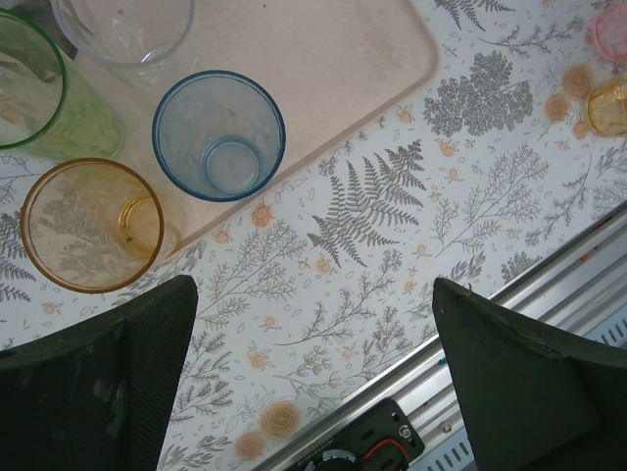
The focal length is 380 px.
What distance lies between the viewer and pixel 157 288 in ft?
0.412

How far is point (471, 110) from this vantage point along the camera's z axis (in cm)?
41.6

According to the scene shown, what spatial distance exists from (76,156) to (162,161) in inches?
3.97

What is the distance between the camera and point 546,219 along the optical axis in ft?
1.418

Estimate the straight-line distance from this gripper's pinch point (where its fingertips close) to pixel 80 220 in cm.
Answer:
22.6

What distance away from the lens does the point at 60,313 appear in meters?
0.364

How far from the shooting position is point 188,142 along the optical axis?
0.310m

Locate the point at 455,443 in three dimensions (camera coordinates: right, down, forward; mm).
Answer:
(162, 230, 424)

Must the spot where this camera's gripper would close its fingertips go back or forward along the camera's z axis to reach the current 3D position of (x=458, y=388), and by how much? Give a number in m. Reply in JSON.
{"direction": "back", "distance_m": 0.028}

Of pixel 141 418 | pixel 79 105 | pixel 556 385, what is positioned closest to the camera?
pixel 556 385

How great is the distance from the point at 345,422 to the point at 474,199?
0.911 ft

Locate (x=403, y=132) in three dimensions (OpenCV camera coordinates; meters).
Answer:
(0.099, -0.109, 0.406)

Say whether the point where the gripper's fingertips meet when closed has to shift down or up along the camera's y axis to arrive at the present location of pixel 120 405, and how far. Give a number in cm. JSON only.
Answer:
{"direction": "down", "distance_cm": 2.2}

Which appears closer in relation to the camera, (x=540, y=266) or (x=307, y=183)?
(x=307, y=183)

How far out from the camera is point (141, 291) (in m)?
0.375

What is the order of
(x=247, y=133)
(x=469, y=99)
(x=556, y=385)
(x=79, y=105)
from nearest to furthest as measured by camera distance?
1. (x=556, y=385)
2. (x=79, y=105)
3. (x=247, y=133)
4. (x=469, y=99)

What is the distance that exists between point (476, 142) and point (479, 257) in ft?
0.413

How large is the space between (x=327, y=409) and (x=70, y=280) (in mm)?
283

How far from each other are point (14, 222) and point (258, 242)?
22.8cm

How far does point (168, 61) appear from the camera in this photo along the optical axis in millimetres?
243

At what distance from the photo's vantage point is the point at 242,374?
1.280 ft

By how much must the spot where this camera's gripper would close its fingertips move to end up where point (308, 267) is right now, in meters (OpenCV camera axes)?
(-0.003, 0.013, 0.247)

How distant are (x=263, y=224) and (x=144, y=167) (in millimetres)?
126

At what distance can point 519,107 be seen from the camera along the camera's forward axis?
1.392ft

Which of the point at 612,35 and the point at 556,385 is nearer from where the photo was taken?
the point at 556,385

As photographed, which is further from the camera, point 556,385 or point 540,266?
point 540,266

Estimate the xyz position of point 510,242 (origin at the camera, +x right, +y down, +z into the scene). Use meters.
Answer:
(0.225, 0.007, 0.427)
